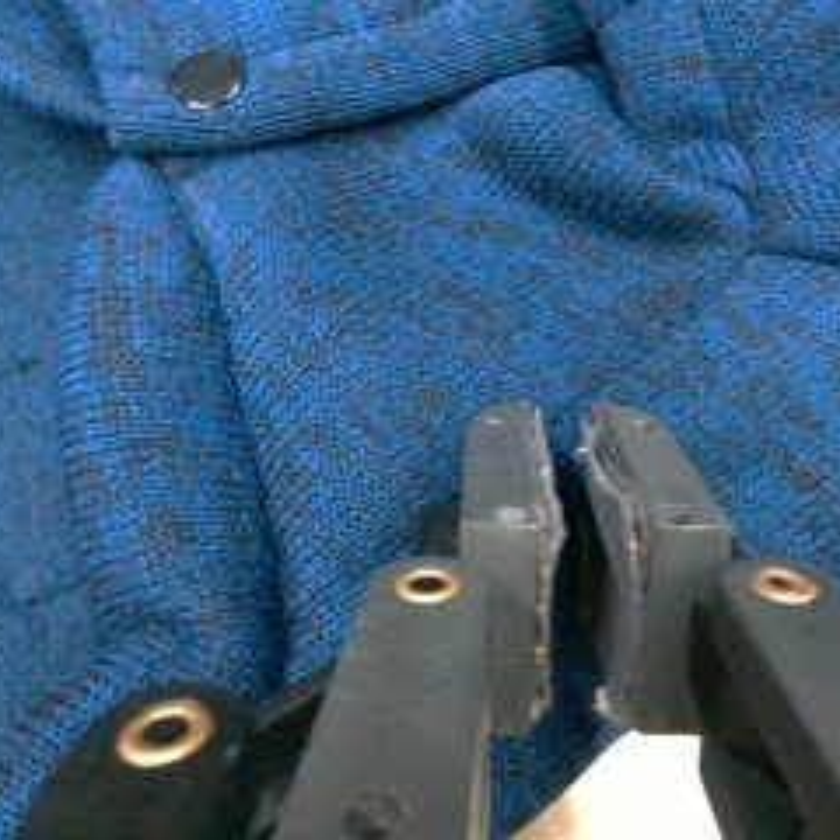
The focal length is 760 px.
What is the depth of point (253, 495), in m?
0.129
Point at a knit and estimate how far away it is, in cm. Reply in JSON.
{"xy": [365, 299], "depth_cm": 14.8}
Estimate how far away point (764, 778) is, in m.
0.064
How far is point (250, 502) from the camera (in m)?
0.127
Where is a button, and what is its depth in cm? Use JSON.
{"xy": [208, 75], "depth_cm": 16.1}
